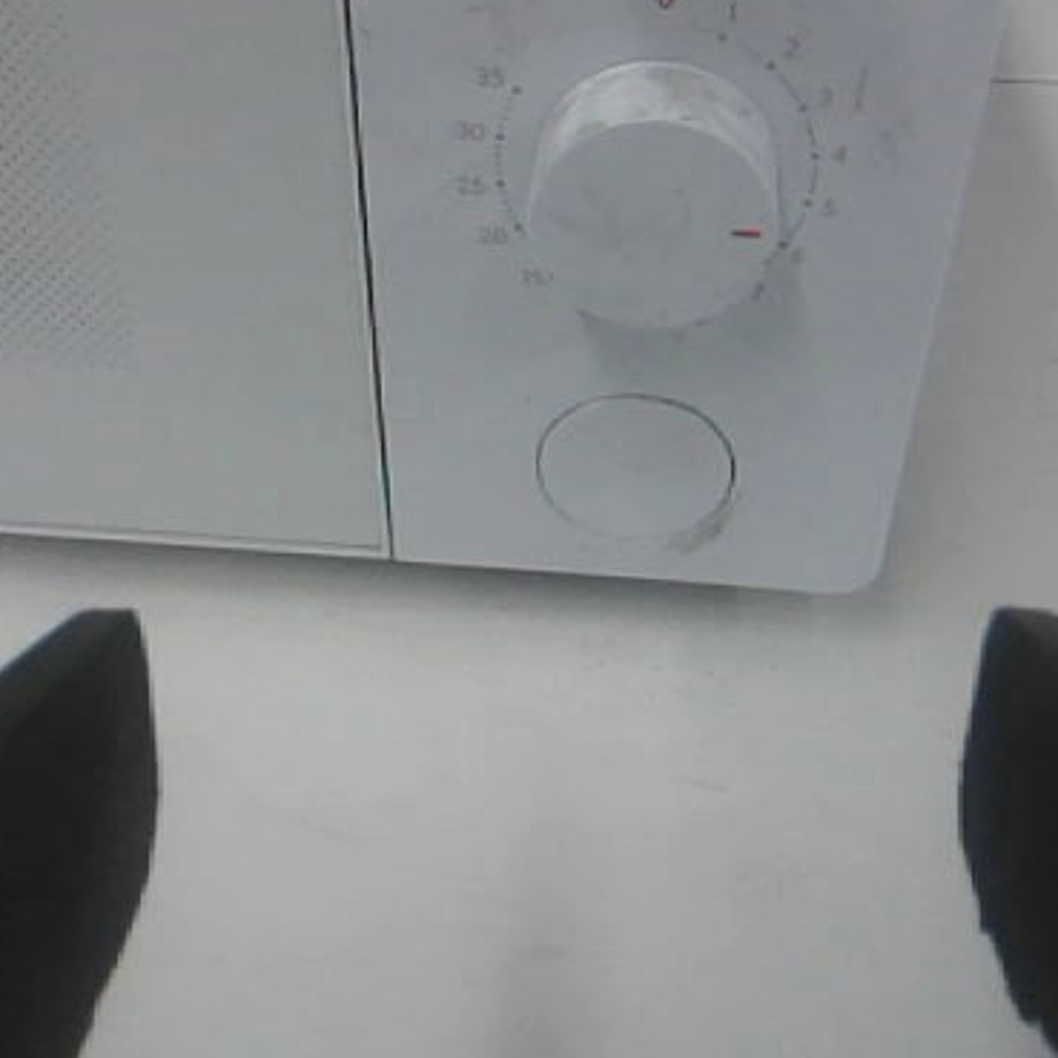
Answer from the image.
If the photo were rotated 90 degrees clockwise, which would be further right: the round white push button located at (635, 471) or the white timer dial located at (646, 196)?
The white timer dial.
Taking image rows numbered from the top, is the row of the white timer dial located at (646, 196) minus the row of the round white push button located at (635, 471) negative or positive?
Negative.
